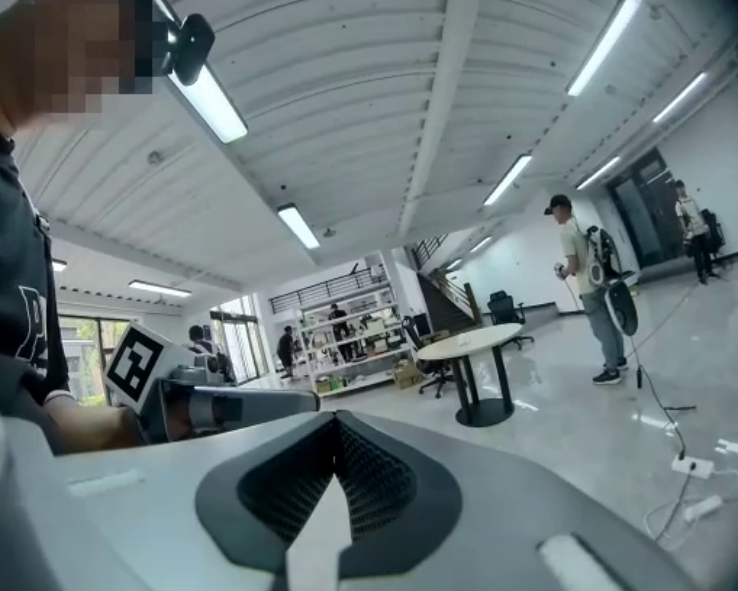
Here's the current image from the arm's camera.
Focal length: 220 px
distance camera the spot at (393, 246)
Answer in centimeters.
approx. 470.6 centimeters

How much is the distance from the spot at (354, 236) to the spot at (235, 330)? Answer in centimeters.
approx. 408.8 centimeters

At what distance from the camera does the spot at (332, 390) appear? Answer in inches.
approx. 150.2 inches

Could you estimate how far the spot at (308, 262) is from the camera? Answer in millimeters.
approx. 4617 millimeters

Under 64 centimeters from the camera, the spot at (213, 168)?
no

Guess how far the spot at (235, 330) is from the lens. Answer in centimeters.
approx. 526.2 centimeters

